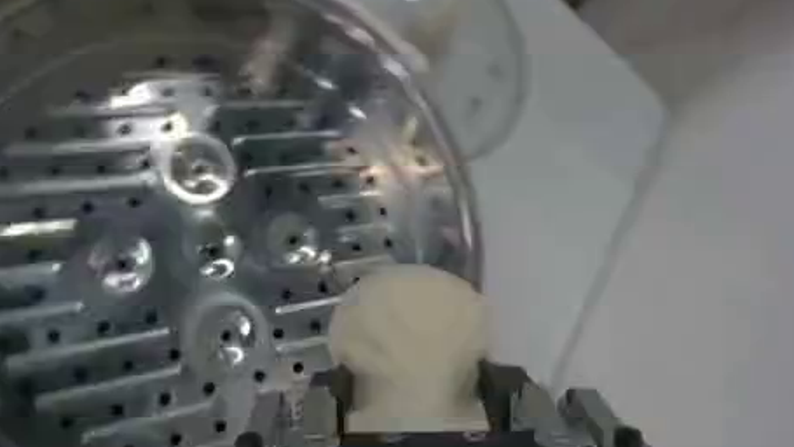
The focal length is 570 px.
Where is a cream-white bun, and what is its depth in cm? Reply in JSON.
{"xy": [407, 343], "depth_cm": 18.2}
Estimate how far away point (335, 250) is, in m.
0.372
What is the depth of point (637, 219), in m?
0.678
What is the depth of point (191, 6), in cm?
34.1
